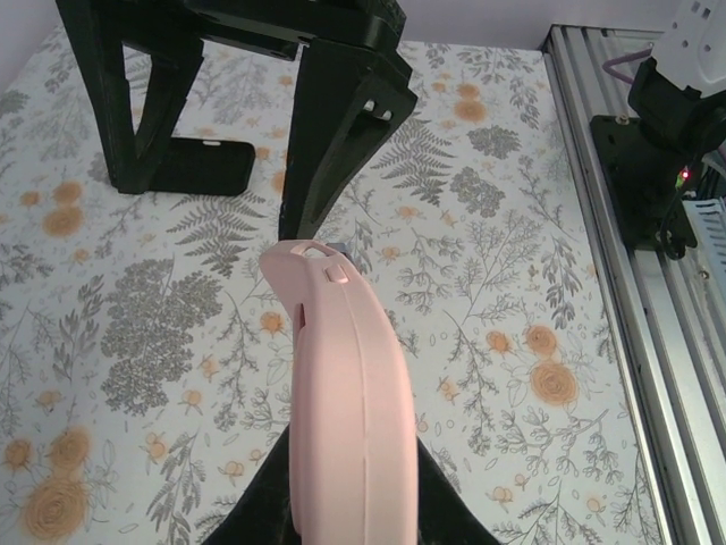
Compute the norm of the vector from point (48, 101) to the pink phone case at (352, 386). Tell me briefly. Somewhere around 69.1 centimetres.
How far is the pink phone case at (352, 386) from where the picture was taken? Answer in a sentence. The depth is 7.1 centimetres.
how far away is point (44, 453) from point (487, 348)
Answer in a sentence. It's about 37.0 centimetres.
